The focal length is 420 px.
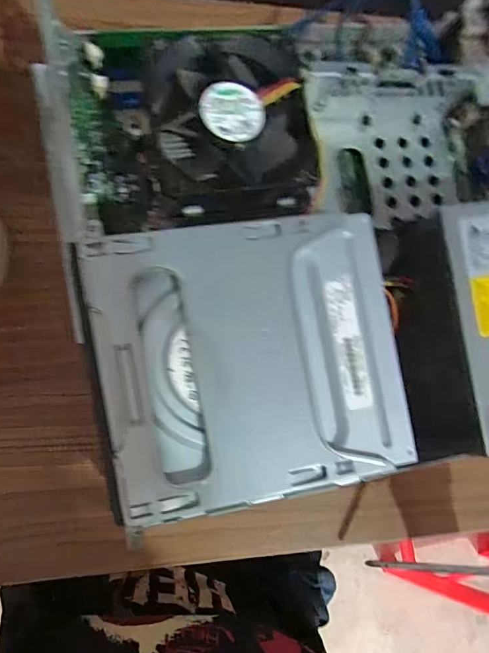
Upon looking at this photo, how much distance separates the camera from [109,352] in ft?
0.702

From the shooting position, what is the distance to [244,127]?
270 millimetres

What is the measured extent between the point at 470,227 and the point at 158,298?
0.620 feet

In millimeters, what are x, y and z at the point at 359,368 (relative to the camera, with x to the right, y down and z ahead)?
(64, 27, 242)

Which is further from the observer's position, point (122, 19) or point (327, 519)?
point (122, 19)

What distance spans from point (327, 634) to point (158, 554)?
0.979 meters

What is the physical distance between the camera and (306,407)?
22.5 cm

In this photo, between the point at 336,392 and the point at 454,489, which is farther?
the point at 454,489

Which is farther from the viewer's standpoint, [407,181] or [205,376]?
[407,181]

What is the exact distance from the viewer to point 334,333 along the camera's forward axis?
244 millimetres

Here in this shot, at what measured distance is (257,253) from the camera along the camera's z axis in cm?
23.9

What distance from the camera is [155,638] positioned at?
0.753 feet

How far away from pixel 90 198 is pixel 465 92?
29.3 cm

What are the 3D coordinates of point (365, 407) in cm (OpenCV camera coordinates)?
(6.7, 4.8, 23.6)

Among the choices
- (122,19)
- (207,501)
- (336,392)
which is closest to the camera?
(207,501)

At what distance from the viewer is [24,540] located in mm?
274

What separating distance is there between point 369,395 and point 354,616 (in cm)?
105.7

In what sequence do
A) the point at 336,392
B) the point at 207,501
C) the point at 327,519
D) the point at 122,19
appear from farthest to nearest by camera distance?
the point at 122,19
the point at 327,519
the point at 336,392
the point at 207,501

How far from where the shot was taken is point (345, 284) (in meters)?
0.252

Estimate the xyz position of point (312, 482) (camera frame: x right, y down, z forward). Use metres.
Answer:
(0.036, 0.086, 0.217)

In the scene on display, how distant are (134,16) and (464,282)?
301mm

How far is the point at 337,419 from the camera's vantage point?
233mm

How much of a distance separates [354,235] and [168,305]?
4.56 inches
